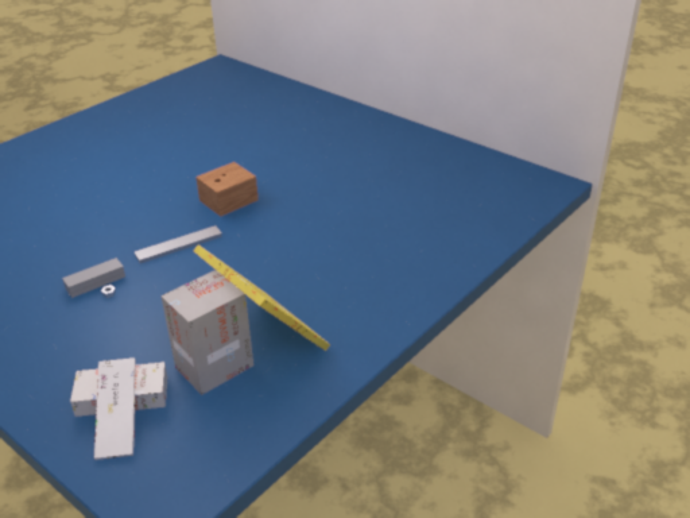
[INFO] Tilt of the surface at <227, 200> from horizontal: 90°
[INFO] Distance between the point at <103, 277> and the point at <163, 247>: 11 centimetres
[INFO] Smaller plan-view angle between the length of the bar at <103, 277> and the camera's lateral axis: 36°
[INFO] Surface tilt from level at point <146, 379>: 0°
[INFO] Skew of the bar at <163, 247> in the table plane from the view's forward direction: 60°
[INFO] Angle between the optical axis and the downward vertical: 54°
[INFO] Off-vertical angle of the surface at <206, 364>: 0°
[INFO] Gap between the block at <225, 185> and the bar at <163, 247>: 4 centimetres
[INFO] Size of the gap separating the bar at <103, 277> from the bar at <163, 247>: 3 centimetres
